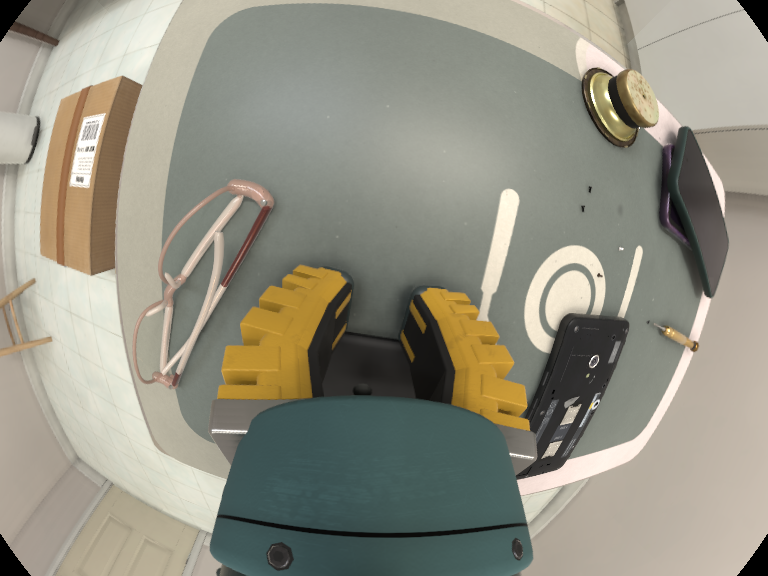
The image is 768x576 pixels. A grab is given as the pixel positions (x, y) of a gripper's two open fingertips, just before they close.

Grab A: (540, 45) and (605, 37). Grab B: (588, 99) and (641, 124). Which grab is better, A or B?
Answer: B

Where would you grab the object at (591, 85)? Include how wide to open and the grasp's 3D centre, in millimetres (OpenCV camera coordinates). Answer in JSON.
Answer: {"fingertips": [[605, 61], [635, 155]], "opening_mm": 68, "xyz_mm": [155, -118, 101]}

